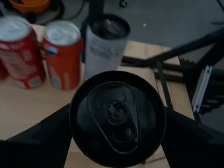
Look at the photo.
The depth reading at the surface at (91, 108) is 91 mm.
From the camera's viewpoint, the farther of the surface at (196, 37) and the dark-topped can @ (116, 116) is the surface at (196, 37).
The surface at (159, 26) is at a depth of 2360 mm.
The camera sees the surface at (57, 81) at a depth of 275 mm.
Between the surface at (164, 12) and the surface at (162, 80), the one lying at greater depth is the surface at (164, 12).
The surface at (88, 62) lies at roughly 228 mm from the camera.
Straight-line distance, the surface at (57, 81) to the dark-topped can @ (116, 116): 214 mm.
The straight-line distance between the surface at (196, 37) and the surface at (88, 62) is 2606 mm.
